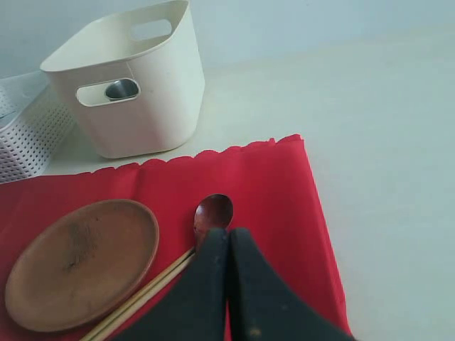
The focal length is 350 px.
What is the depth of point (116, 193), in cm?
42.9
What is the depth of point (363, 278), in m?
0.28
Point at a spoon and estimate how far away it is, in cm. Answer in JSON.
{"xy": [215, 209], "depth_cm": 35.9}
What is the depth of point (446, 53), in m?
0.54
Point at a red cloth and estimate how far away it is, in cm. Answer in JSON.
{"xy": [266, 177], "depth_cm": 38.8}
